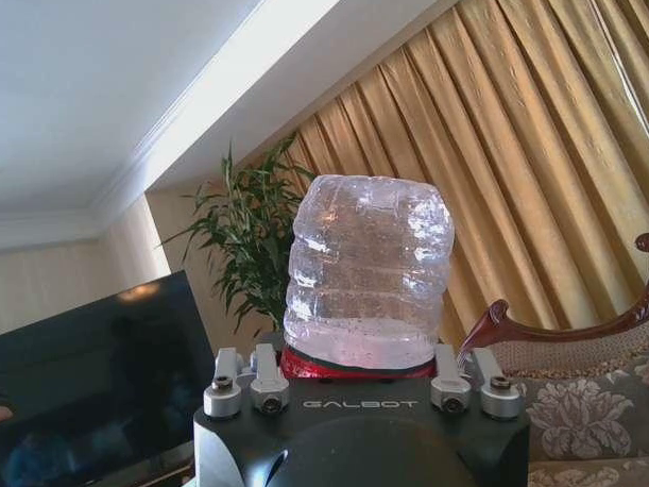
By what amount is the surface at column 359, row 108 deeper than the surface at column 134, row 475?
=> 0.48 m.
From where this photo was taken, how far away is the surface at column 12, row 407?
=> 1.89 m.
How far away does the surface at column 78, row 326 sit from the point where this was shot?
=> 2.17 m.
I want to know how far the surface at column 134, row 475 is from the surface at column 363, row 46.
=> 2.55 m.
Work out which of the surface at column 363, row 46 and the surface at column 582, row 406 is closer to the camera.
=> The surface at column 582, row 406.
Where along the depth axis is the surface at column 457, row 18, counting from the camera?
=> 2.20 m.
Estimate, in the real 3D scene, the distance from the surface at column 12, row 407 to the surface at column 582, row 406.
=> 2.34 m.
